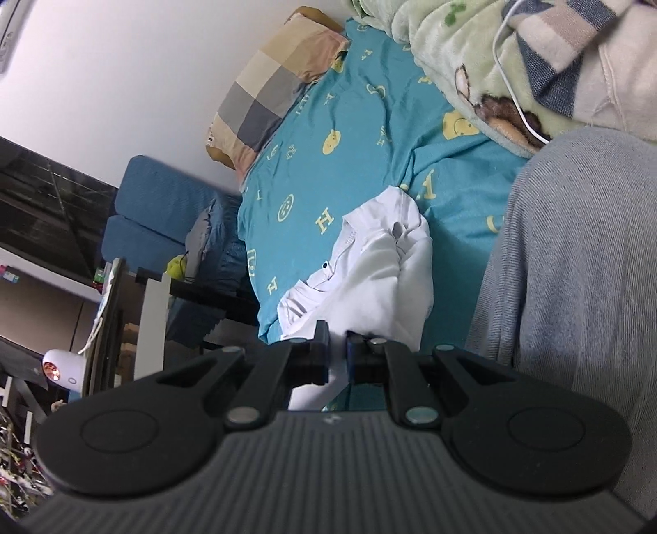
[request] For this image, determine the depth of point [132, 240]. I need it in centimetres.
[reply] I'd say 147.6 cm.
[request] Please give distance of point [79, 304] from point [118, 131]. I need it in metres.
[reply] About 1.356 m apart.
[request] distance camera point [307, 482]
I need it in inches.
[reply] Close to 1.6 in.
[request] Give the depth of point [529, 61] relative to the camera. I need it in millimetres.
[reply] About 186 mm from the camera.
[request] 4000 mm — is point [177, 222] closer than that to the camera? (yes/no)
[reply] yes
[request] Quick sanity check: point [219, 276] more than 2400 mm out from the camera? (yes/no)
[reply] no
